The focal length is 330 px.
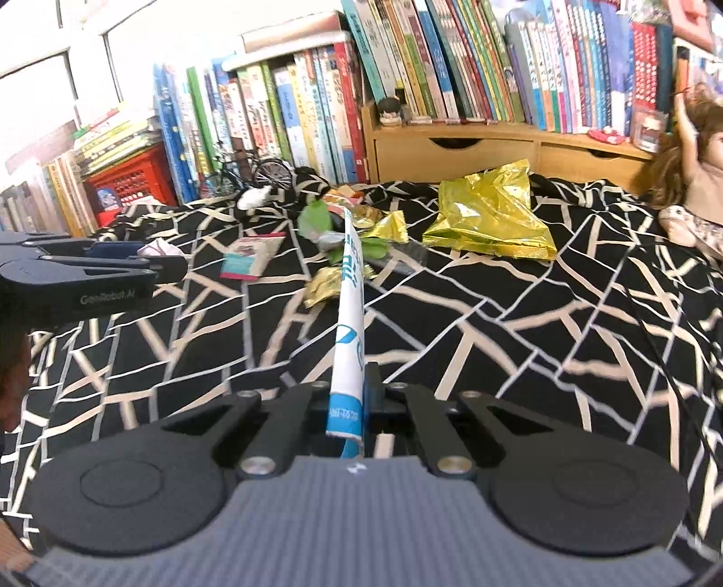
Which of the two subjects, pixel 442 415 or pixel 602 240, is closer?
pixel 442 415

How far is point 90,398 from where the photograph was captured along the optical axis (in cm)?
24.7

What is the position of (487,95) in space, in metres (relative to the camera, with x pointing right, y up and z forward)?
(0.207, 0.302, 0.442)

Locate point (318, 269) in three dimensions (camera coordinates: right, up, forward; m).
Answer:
(-0.039, 0.019, 0.354)

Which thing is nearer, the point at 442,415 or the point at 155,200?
the point at 442,415

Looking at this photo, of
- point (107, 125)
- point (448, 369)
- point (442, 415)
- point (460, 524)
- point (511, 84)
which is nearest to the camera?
point (460, 524)

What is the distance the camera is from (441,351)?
24.9cm

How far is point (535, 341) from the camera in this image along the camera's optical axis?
241mm

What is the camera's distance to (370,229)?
1.214ft

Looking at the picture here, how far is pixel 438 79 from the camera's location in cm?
43.9

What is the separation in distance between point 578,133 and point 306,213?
436 millimetres

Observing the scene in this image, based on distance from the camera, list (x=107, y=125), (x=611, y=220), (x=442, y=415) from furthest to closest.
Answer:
(x=107, y=125), (x=611, y=220), (x=442, y=415)

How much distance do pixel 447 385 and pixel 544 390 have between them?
0.239 ft

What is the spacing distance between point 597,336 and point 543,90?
0.359 meters

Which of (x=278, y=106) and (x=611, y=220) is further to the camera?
(x=278, y=106)

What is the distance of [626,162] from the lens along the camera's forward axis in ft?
1.250

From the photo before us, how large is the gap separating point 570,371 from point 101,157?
2.603 feet

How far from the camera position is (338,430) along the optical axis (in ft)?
0.279

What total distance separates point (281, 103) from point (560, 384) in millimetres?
546

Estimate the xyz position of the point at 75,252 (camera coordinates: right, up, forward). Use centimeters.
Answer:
(-18.9, 2.3, 16.9)

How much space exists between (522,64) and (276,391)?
0.521 meters

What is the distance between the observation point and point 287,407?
3.21 inches

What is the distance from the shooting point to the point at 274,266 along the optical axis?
0.370m
